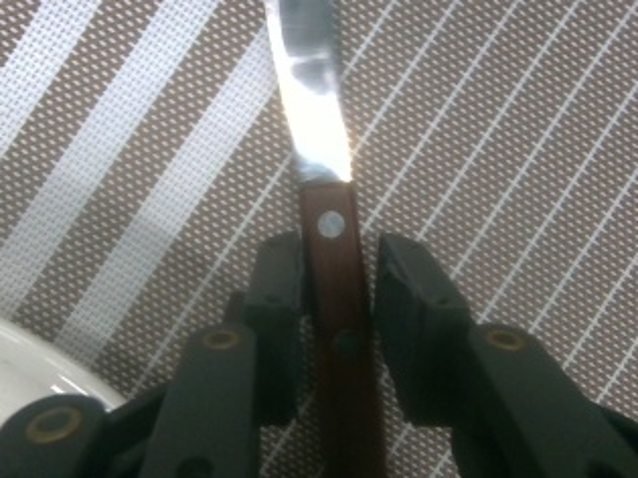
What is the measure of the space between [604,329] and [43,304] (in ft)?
0.484

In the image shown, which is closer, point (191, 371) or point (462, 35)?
point (191, 371)

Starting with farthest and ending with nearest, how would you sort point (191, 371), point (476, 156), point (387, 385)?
point (476, 156), point (387, 385), point (191, 371)

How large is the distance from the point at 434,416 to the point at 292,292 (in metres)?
0.031

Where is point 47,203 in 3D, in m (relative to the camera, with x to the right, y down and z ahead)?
(-0.068, -0.009, 0.106)

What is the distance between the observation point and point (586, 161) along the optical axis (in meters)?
0.119

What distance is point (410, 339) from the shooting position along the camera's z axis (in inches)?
2.92

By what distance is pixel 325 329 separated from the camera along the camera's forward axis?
0.088 m

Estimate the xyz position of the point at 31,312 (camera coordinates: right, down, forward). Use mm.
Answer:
(-72, 19, 107)

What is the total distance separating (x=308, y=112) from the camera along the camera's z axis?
0.097 m

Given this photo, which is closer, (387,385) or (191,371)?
(191,371)

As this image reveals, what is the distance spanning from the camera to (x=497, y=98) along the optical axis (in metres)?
0.116

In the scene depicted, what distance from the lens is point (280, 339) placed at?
6.9 centimetres

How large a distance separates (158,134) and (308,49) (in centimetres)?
4.2

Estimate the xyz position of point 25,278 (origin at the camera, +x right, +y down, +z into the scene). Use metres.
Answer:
(-0.074, 0.010, 0.106)

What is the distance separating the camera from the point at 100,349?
4.29 inches

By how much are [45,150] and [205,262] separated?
4.8 cm

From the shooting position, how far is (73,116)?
0.106 m

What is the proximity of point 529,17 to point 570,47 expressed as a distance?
0.044ft

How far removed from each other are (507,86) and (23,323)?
13.8cm

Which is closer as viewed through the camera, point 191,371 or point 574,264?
point 191,371

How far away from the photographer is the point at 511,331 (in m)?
0.070

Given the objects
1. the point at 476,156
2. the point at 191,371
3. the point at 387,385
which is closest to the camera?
the point at 191,371
